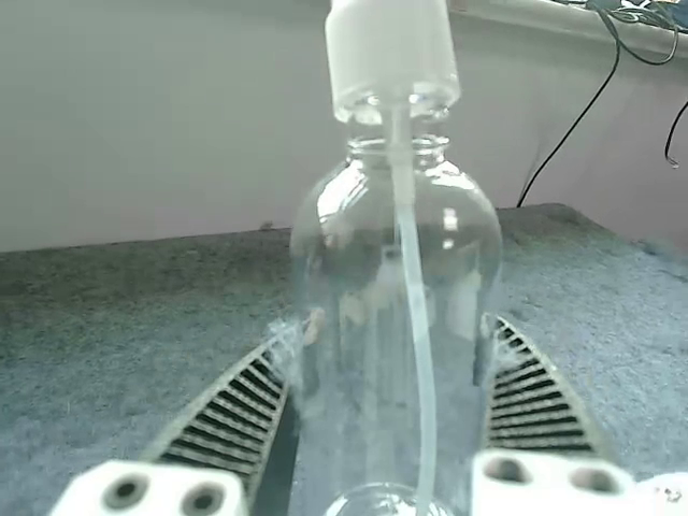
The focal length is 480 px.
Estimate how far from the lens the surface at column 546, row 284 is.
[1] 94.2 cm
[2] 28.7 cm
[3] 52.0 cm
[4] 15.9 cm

3

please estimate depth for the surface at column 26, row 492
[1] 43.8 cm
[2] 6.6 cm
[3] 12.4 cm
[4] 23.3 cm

4

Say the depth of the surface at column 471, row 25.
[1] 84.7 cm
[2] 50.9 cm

2

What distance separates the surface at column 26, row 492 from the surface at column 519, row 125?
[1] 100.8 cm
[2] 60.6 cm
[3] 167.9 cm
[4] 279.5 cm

2

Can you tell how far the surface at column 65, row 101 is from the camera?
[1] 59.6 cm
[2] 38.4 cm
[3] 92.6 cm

2

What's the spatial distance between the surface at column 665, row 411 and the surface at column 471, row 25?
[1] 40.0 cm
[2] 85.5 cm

1

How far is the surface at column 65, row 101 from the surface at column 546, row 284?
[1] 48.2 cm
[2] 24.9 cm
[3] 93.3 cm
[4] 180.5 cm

1

